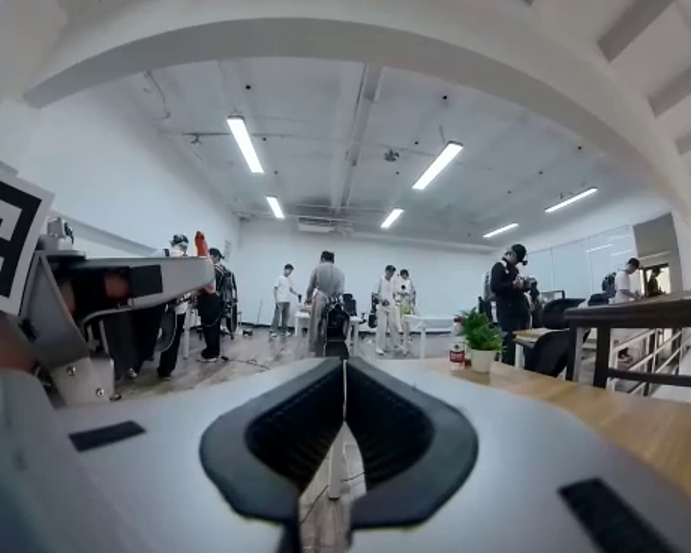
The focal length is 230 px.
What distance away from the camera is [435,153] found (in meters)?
3.654

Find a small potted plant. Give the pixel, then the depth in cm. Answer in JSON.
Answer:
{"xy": [480, 343], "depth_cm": 87.0}

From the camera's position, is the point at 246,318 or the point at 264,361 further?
the point at 246,318

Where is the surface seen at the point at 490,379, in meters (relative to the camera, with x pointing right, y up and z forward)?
(0.560, -0.414, 0.770)

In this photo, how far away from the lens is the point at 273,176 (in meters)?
4.386

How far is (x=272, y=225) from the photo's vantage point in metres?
6.232

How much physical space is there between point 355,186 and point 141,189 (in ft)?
13.744

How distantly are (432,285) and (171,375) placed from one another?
6.066m

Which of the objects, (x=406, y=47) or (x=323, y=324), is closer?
(x=406, y=47)

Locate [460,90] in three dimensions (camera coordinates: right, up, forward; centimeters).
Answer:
(155.8, 242.0, 221.9)

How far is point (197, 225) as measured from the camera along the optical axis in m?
4.137

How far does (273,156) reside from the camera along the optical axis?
3711 millimetres

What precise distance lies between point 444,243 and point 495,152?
3131 millimetres

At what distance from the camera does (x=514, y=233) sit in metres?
5.614

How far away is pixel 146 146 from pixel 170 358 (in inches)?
119.22

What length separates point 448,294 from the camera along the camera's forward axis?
6183 millimetres

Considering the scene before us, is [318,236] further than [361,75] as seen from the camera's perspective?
Yes

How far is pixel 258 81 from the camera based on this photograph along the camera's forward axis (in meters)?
2.096
